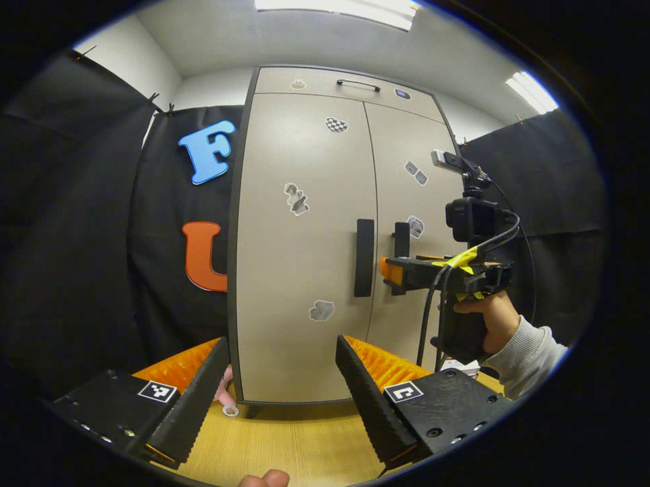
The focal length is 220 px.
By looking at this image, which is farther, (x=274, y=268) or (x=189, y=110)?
(x=189, y=110)

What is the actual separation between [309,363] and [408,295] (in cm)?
22.9

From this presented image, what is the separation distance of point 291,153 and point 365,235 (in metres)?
0.196

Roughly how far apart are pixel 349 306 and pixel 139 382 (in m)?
0.330

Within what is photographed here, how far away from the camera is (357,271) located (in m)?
0.323

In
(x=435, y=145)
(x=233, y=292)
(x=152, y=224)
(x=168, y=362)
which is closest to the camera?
(x=168, y=362)

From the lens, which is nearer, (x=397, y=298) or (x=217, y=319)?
(x=397, y=298)

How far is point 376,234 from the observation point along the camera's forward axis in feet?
1.187

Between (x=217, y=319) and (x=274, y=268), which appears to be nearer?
(x=274, y=268)

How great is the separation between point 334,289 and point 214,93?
1126 millimetres

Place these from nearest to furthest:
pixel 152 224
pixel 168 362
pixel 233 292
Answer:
pixel 168 362
pixel 233 292
pixel 152 224

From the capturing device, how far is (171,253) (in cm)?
61.8

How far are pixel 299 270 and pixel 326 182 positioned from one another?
16.9cm

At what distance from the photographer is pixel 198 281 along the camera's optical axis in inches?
25.59

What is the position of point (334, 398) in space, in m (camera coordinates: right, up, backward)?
(0.038, -0.373, -0.350)

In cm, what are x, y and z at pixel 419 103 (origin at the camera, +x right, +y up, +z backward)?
(26.5, 40.3, -40.6)

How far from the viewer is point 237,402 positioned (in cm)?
30.7

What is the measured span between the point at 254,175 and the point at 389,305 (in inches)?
13.52

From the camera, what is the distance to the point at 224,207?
27.77 inches

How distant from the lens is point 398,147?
378 millimetres

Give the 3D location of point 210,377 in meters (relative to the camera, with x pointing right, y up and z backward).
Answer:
(-0.061, -0.088, -0.087)

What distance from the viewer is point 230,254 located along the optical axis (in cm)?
31.0

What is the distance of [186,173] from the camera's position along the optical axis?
66.2 centimetres
